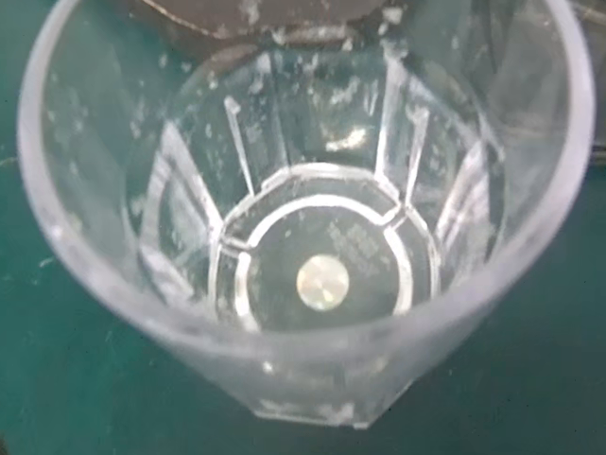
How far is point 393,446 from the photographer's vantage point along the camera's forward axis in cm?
16.1

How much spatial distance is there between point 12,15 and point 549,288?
0.659 feet

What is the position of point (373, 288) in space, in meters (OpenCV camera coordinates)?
(0.018, 0.013, 0.165)

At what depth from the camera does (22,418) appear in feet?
0.55

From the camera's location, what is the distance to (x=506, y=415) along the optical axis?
0.537 feet

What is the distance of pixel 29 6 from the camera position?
0.23 meters

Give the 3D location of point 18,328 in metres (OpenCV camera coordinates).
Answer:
(-0.076, 0.024, 0.177)

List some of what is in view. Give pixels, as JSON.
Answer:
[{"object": "glass", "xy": [305, 150]}]

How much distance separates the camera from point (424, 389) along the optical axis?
0.546ft

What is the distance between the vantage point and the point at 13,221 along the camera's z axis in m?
0.19

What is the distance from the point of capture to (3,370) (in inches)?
6.77

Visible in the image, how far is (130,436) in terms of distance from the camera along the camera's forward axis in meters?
0.17
